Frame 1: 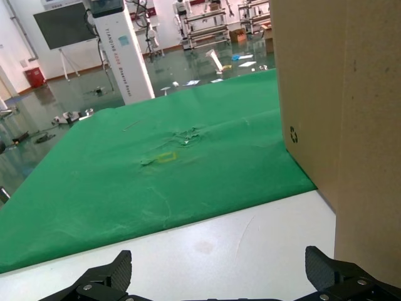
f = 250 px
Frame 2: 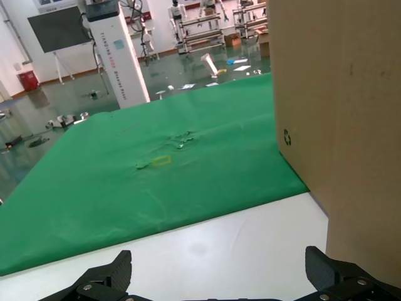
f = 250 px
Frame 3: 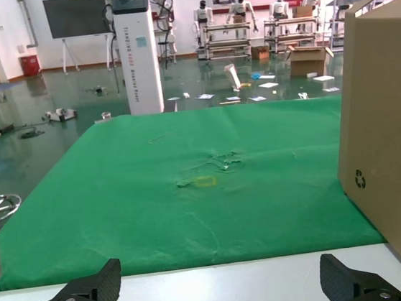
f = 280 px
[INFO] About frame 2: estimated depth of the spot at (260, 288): 0.225 metres.
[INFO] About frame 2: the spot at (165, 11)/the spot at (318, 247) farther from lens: The spot at (165, 11).
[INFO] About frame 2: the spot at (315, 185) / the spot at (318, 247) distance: 0.071 metres.
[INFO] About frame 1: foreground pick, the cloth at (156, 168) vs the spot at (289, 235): The spot at (289, 235).
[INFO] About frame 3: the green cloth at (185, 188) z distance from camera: 0.459 metres.
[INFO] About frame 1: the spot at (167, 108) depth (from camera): 0.700 metres.
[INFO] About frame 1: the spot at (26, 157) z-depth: 2.664 metres.
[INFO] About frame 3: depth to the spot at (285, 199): 0.409 metres.
